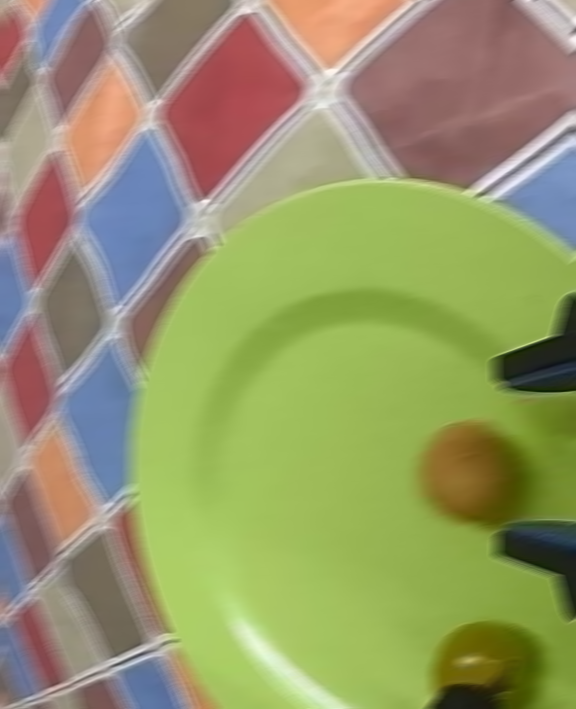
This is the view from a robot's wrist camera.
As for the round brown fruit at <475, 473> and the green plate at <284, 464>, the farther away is the green plate.
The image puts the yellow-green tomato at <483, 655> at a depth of 140 millimeters.
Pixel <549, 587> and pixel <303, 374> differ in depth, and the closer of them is pixel <549, 587>.
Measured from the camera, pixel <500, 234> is 145 millimeters away.
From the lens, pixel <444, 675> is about 143 millimeters away.
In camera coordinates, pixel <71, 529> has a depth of 339 millimeters.
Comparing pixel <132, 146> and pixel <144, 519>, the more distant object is pixel <132, 146>.
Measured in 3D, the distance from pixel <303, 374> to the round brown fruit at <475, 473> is 77 millimeters.
